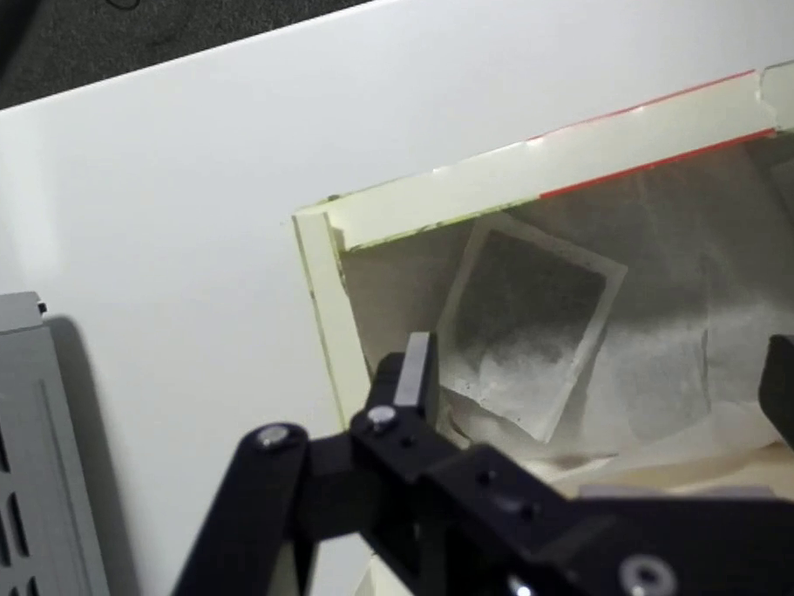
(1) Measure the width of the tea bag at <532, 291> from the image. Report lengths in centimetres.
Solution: 6
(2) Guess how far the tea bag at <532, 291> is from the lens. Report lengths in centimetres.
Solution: 25
